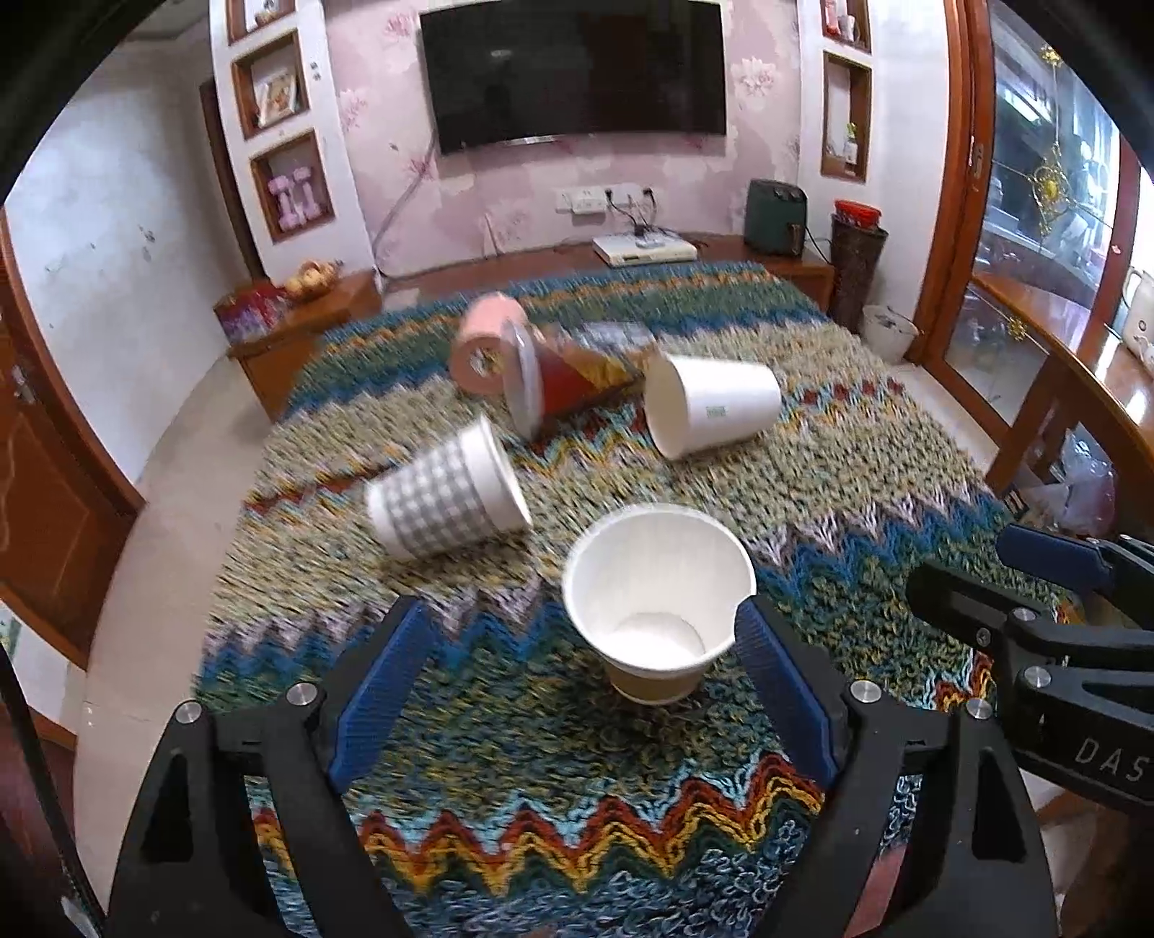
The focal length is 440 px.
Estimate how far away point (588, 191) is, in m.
1.42
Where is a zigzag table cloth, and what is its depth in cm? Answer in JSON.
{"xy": [563, 815], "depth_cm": 16.5}
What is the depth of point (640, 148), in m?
1.31
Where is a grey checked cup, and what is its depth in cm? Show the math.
Location: (448, 495)
Edge pixels: (425, 451), (461, 547)
Size in pixels = √((461 − 425)² + (547 − 451)²) = 103 px
True size ≈ 5.9 cm
Distance = focal length × true size ÷ size in pixels = 440 × 5.9 ÷ 103 = 25.2 cm
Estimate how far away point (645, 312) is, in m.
0.47
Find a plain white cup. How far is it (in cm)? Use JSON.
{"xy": [711, 403], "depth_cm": 27.2}
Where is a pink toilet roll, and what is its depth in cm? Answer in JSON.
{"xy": [487, 343], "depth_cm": 35.0}
